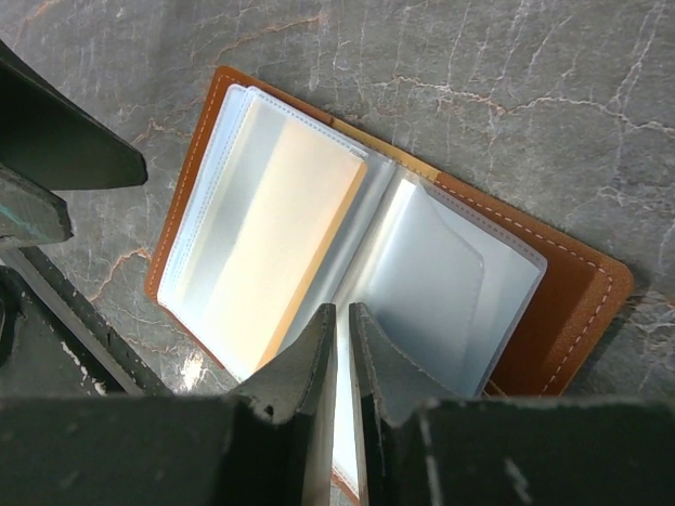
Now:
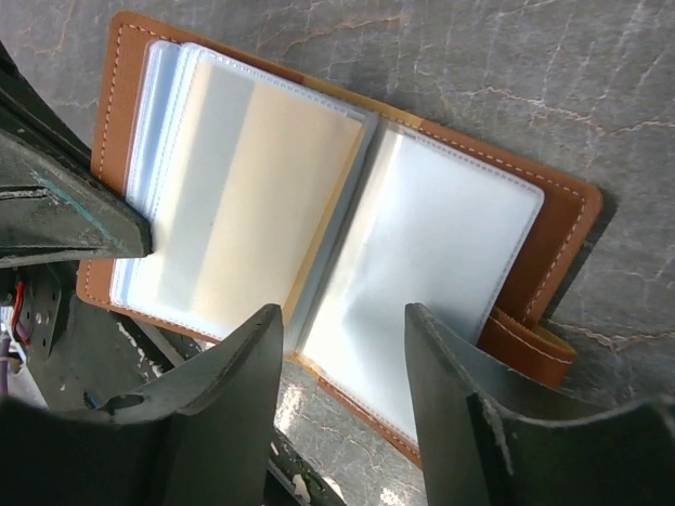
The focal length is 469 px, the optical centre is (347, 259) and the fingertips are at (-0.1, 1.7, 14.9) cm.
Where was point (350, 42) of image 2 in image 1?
[275, 45]
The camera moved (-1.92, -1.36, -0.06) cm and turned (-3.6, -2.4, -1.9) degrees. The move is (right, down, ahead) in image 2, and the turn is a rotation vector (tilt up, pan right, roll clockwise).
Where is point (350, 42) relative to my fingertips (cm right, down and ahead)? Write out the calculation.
Match in image 1: (275, 45)
Lens distortion: small
Without the rotation = (275, 45) rotated by (3.6, 2.4, 1.9) degrees = (301, 8)
Parallax in x = 301 - 350 = -49 px
Pixels from centre = 301 - 347 = -46 px
Depth = (focal length * move right - pixels from centre * move ahead) / parallax = (469 * (-1.92) - (-46) * (-0.06)) / (-49) = (-900.48 - 2.76) / (-49) = -903.24 / (-49) = 18.4 cm
Right of the camera = (x - centre x) * depth / focal length = (350 - 347) * 18.4 / 469 = 0.1 cm
Down from the camera = (y - centre y) * depth / focal length = (42 - 259) * 18.4 / 469 = -8.5 cm
From the fingertips = (right, down, depth) - fingertips = (0.1, -8.5, 18.4) - (-0.1, 1.7, 14.9) = (0.2, -10.2, 3.5) cm
Is that point where the fingertips would close? no
